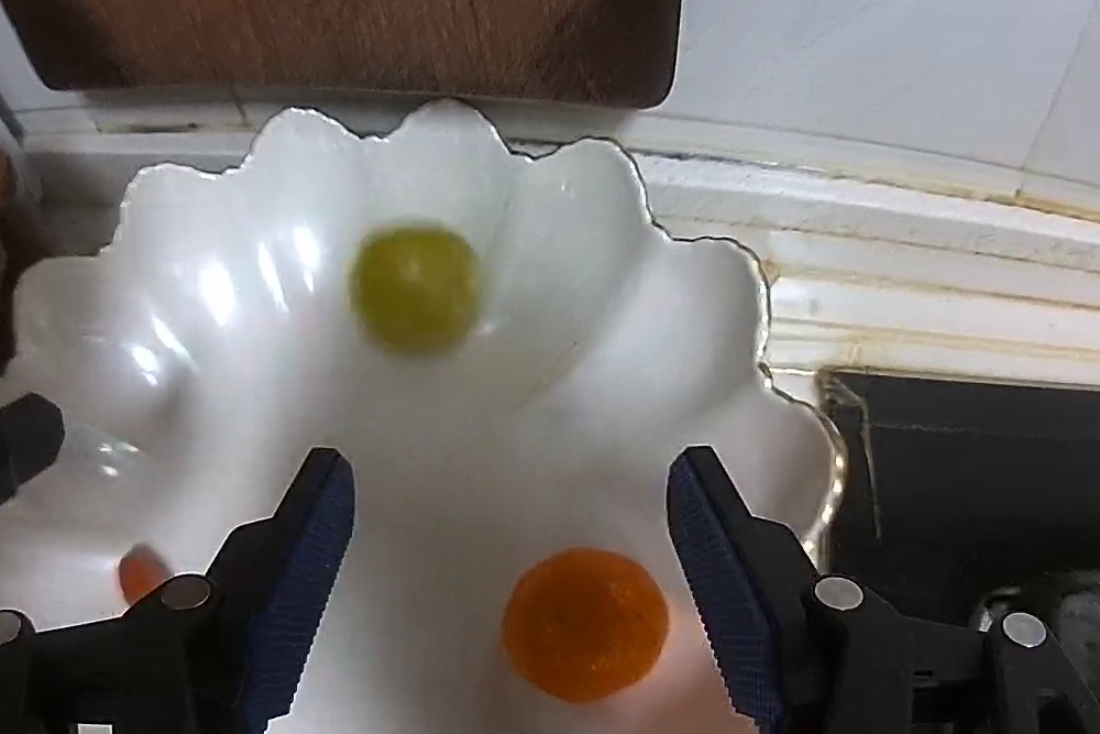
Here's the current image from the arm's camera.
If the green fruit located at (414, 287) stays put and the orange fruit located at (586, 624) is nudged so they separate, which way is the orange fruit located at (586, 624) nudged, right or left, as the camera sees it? right
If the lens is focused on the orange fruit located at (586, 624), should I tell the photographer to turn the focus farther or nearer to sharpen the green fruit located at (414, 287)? farther
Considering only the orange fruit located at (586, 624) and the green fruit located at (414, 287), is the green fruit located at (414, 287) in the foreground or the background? the background
